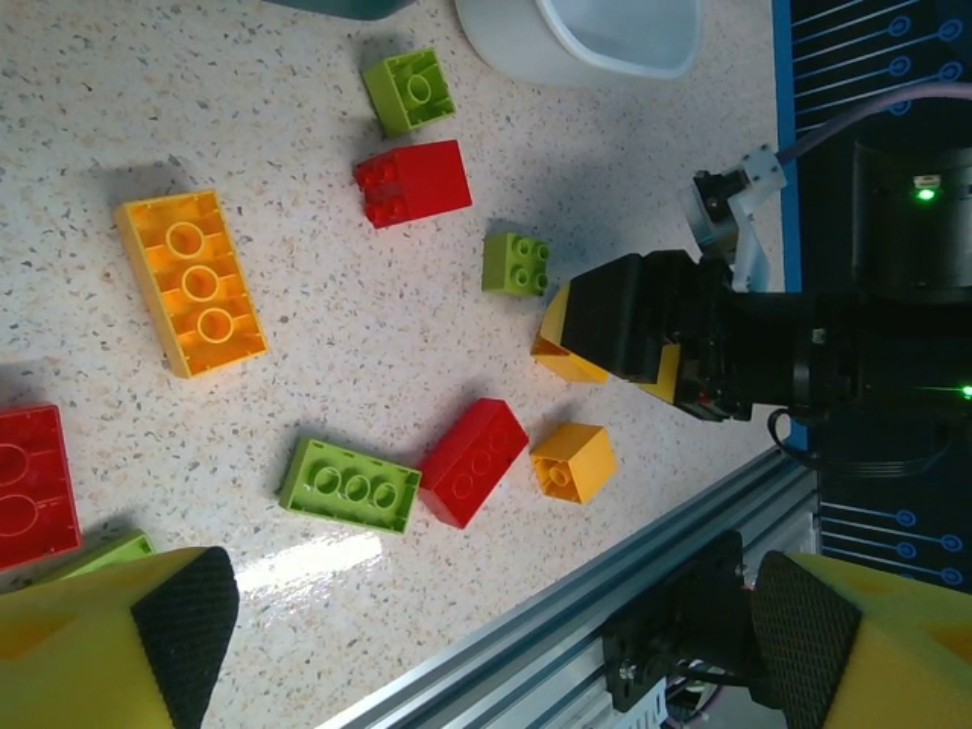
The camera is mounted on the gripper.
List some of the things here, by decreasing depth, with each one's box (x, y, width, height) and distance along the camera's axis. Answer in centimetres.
- orange toy brick: [532, 422, 85, 81], 34.4 cm
- green toy brick: [481, 232, 69, 64], 32.5 cm
- red toy brick: [419, 398, 110, 131], 30.5 cm
- white plastic container: [456, 0, 246, 87], 27.7 cm
- green toy brick: [363, 49, 93, 88], 27.4 cm
- green toy brick: [279, 437, 142, 96], 26.4 cm
- red toy brick: [354, 140, 118, 88], 26.3 cm
- orange toy brick: [115, 190, 152, 188], 21.1 cm
- red toy brick: [0, 406, 80, 164], 18.3 cm

